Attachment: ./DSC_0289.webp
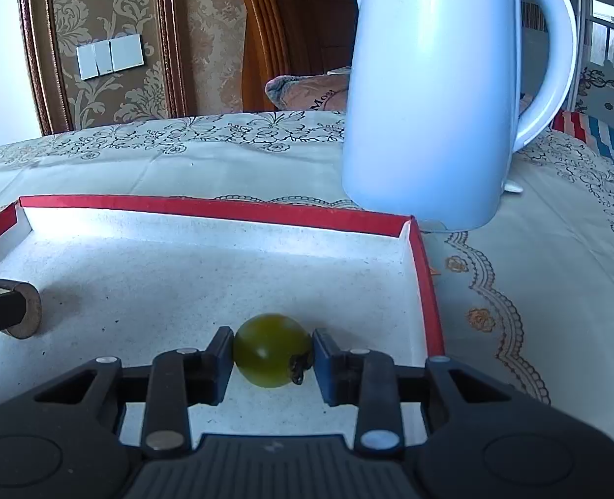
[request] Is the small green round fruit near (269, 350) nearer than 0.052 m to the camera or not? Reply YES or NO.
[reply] NO
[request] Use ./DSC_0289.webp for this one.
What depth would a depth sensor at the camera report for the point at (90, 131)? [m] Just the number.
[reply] 0.483
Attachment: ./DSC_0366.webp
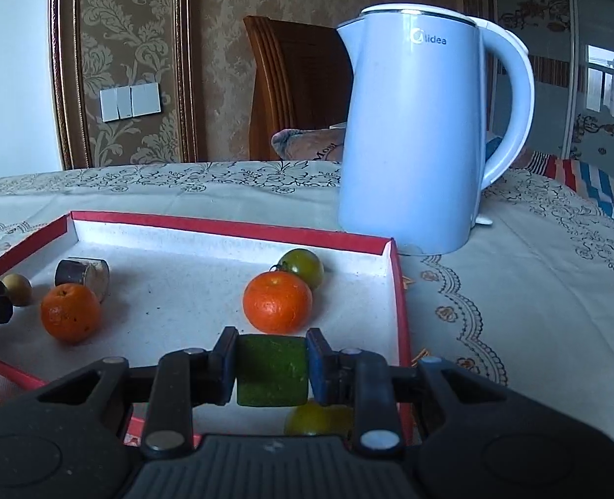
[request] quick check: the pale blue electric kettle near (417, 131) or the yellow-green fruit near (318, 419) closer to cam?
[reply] yellow-green fruit
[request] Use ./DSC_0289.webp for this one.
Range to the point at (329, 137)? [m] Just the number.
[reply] 0.426
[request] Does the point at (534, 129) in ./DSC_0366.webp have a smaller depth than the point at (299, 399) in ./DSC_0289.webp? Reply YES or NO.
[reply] NO
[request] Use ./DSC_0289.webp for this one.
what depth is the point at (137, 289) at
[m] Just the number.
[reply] 0.208
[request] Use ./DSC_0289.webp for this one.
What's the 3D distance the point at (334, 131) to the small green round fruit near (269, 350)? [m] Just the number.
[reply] 0.369
